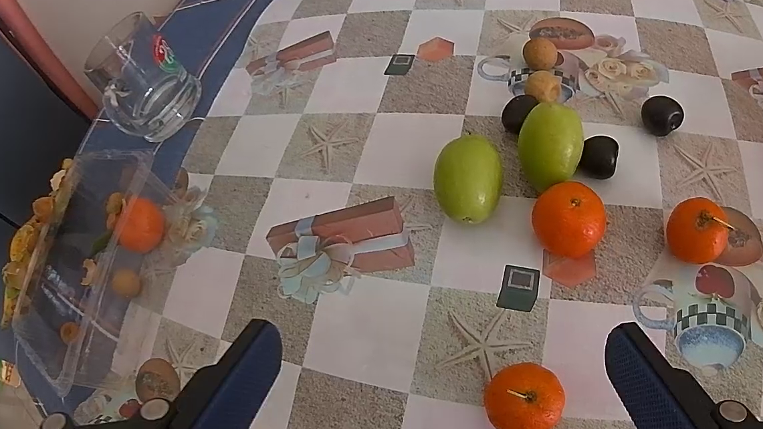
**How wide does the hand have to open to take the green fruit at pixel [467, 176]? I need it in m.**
Probably around 0.037 meters.

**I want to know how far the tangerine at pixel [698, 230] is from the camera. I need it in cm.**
I'd say 18.3 centimeters.

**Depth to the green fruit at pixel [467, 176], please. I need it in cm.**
Approximately 21.7 centimeters.

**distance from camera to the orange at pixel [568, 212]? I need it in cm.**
Somewhere near 19.9 centimeters.

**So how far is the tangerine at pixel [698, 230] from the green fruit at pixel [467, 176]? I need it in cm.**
The distance is about 12.7 centimeters.

